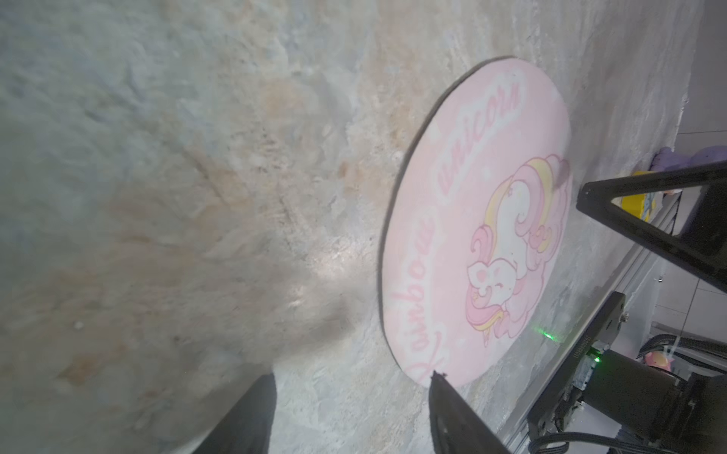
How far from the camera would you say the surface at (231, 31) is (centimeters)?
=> 6.5 centimeters
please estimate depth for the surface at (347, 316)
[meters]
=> 0.106 meters
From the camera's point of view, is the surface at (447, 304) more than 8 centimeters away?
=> yes
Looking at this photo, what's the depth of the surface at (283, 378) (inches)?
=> 3.8 inches
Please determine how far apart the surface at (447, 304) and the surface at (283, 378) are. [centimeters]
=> 9.0 centimeters
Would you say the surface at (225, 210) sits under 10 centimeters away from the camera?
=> yes
